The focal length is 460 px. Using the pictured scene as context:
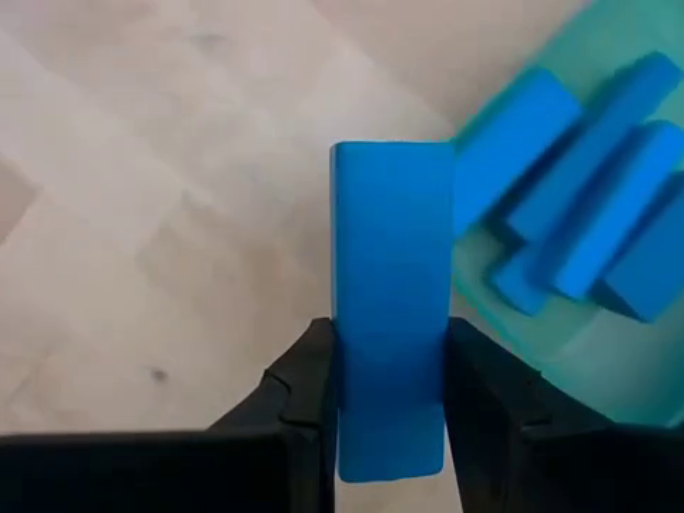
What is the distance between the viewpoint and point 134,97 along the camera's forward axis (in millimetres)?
205

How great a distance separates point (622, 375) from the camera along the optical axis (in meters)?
0.226

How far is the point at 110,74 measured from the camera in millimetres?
204

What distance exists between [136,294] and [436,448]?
0.165m

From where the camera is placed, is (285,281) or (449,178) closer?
(449,178)

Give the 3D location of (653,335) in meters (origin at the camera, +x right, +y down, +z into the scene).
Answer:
(0.154, 0.039, 0.225)

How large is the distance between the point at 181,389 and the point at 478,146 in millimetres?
171

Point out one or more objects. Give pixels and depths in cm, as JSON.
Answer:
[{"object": "teal tray", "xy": [683, 358], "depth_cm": 22.6}, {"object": "blue block", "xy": [386, 301], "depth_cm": 8.9}]

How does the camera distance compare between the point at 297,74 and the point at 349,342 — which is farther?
the point at 297,74

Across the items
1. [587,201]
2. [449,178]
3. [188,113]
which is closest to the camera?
[449,178]

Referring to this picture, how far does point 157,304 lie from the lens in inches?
8.35

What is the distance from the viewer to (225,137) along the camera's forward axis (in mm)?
208

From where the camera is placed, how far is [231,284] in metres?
0.213

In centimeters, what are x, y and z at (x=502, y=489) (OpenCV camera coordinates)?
(2.3, 3.4, 6.6)

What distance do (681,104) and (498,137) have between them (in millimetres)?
107

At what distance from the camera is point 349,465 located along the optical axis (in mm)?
94

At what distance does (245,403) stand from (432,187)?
0.165ft

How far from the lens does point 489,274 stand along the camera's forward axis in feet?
0.716
